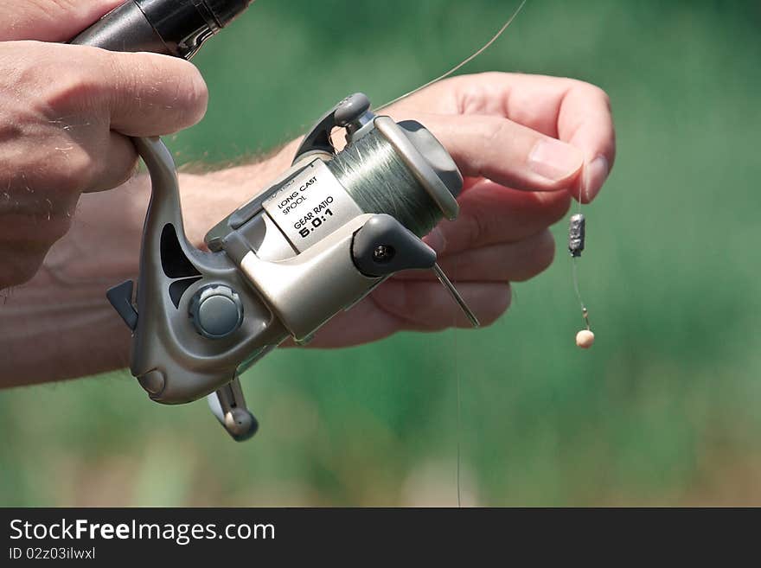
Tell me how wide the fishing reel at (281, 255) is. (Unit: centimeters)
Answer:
8.1
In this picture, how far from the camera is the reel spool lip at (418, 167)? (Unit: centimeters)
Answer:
45.4
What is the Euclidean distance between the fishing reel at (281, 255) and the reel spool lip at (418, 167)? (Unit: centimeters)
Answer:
5.3
